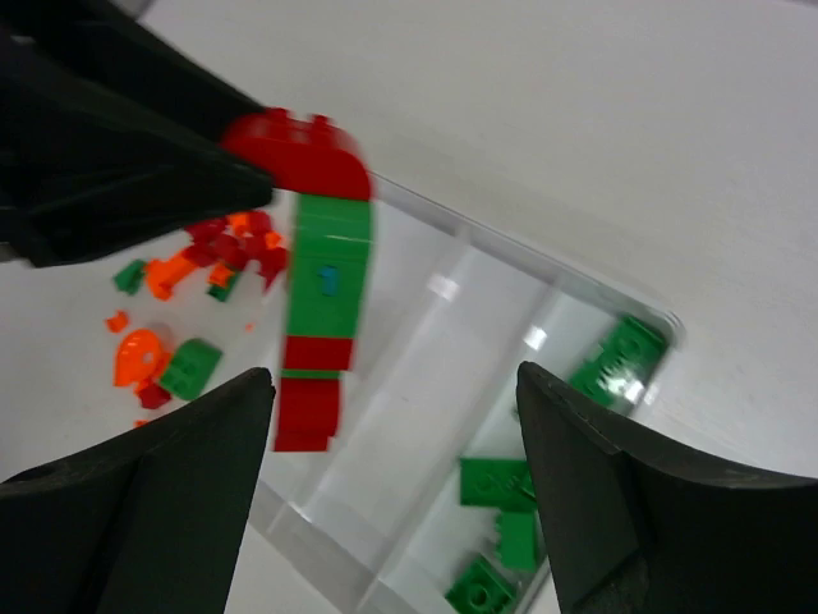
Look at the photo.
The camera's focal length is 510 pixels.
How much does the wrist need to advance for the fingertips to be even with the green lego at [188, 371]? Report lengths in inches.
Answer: 5.9 inches.
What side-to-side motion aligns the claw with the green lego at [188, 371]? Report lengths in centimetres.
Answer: 18.0 centimetres to the left.
